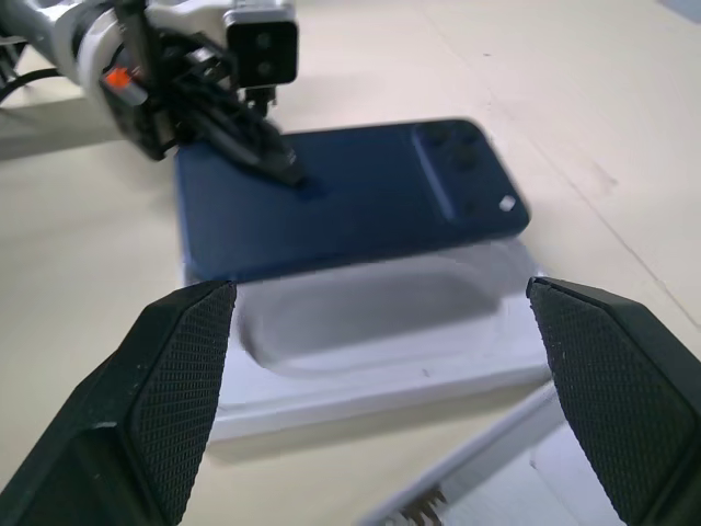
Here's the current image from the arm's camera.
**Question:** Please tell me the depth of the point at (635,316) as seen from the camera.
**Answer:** It's 7.2 centimeters away.

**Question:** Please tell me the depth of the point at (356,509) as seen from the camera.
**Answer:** It's 16.0 centimeters away.

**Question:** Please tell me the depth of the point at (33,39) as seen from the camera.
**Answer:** It's 23.8 centimeters away.

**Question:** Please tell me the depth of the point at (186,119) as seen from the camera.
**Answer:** It's 20.9 centimeters away.

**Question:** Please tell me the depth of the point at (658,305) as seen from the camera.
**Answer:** It's 24.5 centimeters away.

